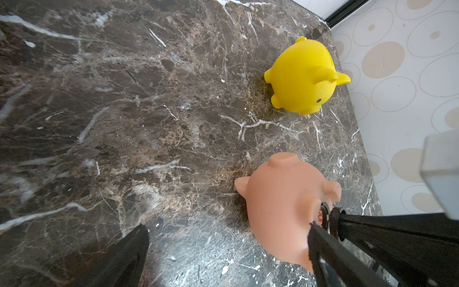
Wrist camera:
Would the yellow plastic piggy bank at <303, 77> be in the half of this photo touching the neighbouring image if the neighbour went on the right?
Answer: Yes.
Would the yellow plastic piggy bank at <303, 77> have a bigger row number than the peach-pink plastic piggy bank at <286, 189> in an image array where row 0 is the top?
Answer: No.
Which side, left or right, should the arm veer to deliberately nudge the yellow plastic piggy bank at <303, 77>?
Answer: Right.
